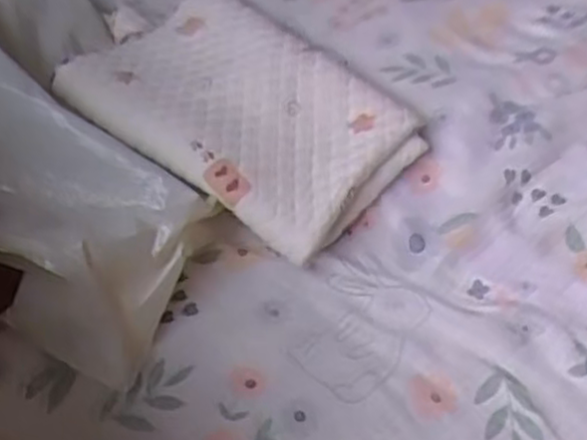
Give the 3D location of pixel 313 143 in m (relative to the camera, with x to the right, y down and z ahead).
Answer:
(0.018, -0.068, 0.689)

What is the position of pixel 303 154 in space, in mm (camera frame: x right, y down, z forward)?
(9, -57, 678)

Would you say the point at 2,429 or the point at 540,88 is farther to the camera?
the point at 540,88

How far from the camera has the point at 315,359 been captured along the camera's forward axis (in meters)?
0.607

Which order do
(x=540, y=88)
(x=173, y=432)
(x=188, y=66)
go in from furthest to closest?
(x=540, y=88) → (x=188, y=66) → (x=173, y=432)

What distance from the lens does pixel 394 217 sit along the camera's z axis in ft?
2.237

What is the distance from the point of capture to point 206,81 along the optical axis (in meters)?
0.694

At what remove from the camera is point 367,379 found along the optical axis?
1.961 ft

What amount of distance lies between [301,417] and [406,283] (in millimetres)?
147

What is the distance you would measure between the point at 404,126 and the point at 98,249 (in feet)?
0.979

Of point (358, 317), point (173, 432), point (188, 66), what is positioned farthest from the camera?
point (188, 66)

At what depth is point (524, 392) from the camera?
23.26 inches

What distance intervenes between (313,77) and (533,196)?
22.7 centimetres

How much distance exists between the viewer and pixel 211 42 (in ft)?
2.336

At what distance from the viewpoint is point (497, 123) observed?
29.33 inches

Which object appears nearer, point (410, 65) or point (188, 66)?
point (188, 66)

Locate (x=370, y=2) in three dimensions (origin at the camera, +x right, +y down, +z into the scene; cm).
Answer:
(8.1, -23.0, 82.4)

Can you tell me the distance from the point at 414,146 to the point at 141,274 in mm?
280

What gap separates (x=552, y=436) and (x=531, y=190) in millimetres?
227

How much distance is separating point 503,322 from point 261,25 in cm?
36.4

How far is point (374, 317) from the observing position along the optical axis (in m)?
0.629

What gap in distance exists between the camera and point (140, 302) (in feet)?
1.889
